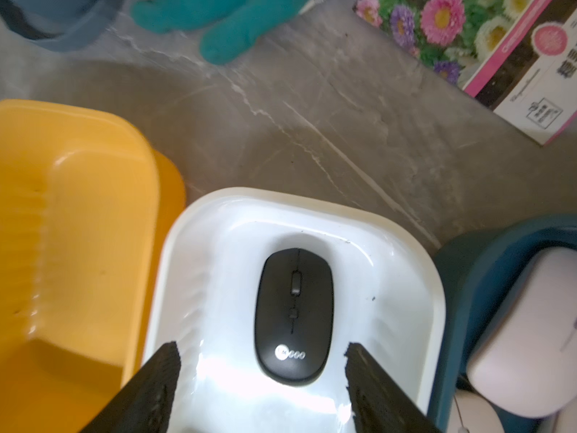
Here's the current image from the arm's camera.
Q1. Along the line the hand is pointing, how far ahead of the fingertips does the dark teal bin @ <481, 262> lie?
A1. 3.6 cm.

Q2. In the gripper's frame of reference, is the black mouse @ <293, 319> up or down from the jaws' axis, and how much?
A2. 3.9 cm down.

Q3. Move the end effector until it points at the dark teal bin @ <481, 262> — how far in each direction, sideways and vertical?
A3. 11.2 cm right, then 1.6 cm up.

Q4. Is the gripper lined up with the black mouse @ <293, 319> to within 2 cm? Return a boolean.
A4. False

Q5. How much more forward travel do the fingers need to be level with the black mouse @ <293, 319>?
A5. 5.2 cm.

